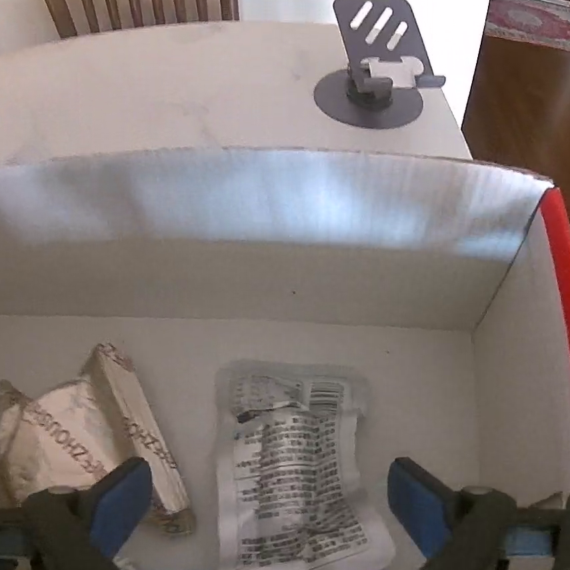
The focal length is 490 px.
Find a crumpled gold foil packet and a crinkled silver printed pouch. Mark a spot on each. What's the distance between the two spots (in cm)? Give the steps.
Crumpled gold foil packet: pixel (70, 429), depth: about 17.6 cm
Crinkled silver printed pouch: pixel (290, 469), depth: about 18.0 cm
Offset in the image plane: about 8.5 cm
Depth offset = 18.0 - 17.6 = 0.4 cm
Straight-line distance = sqrt(offset in the image plane^2 + depth offset^2) = sqrt(8.5^2 + 0.4^2) = 8.5 cm
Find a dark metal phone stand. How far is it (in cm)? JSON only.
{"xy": [377, 76], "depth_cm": 24.4}
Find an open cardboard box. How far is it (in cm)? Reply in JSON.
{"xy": [217, 216], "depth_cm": 17.5}
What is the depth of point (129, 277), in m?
0.208
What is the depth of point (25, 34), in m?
0.869
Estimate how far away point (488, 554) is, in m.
0.068
